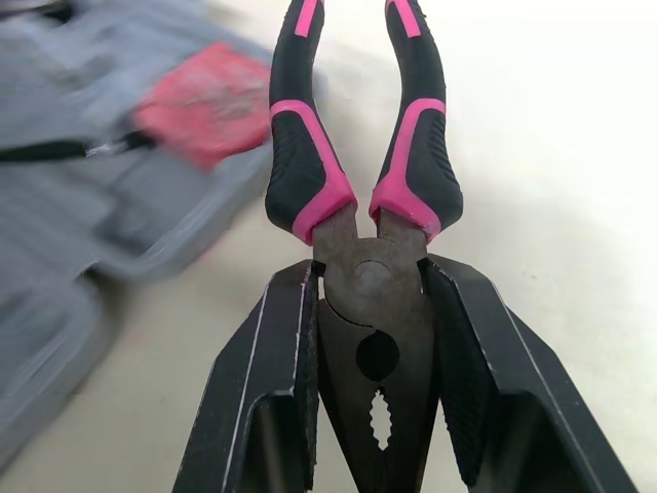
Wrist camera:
depth from camera for the pliers at (x=372, y=279)
(Unit: centimetres)

8.4 cm

Which of these two is further from the camera: the spot at (x=431, y=274), the spot at (x=172, y=272)?

The spot at (x=172, y=272)

What is the distance between the camera and the spot at (x=30, y=86)? (Unit: centimetres)

19.0 cm

What's the distance from my viewpoint to the spot at (x=310, y=116)? (Unit: centimetres)

10.5 cm

Looking at this photo, is the spot at (x=84, y=286) farther from the camera than the spot at (x=91, y=113)?

No

camera to the spot at (x=225, y=91) distance pls
(Unit: centimetres)

17.9 cm

